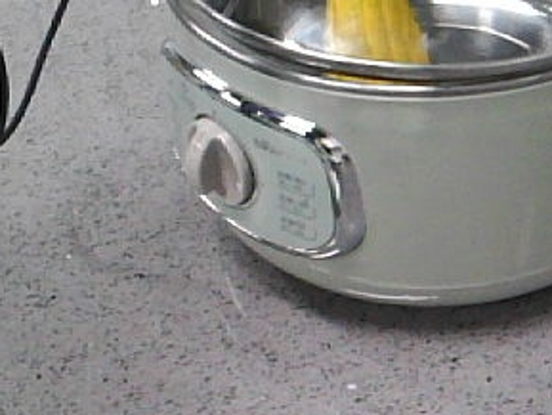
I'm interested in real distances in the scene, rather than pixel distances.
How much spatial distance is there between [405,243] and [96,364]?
15.6cm

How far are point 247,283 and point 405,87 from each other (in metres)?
0.16

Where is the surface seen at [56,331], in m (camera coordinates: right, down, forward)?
(-0.102, 0.058, 0.453)

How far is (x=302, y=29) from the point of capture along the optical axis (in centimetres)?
48.9

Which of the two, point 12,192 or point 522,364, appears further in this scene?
point 12,192

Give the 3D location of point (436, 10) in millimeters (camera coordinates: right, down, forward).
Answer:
(89, -110, 521)

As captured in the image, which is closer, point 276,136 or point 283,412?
point 276,136

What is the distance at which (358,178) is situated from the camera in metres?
0.36

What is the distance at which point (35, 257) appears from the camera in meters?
0.49

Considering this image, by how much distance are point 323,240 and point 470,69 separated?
0.315ft

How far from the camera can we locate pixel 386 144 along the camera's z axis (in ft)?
1.14

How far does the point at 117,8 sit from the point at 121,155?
0.16 metres

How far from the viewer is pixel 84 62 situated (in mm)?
618

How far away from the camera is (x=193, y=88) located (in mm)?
392

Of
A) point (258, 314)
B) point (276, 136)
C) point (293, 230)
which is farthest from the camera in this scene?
point (258, 314)

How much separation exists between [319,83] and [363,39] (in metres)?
0.10

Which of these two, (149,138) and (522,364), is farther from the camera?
(149,138)

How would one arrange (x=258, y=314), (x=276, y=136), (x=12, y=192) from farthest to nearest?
(x=12, y=192) → (x=258, y=314) → (x=276, y=136)

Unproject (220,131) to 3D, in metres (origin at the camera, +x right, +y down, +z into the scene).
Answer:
(-0.022, -0.031, 0.384)

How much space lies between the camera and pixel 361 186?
36.1 cm

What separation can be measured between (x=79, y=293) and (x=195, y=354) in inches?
2.91

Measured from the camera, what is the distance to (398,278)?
390 mm

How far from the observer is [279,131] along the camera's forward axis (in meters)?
0.36
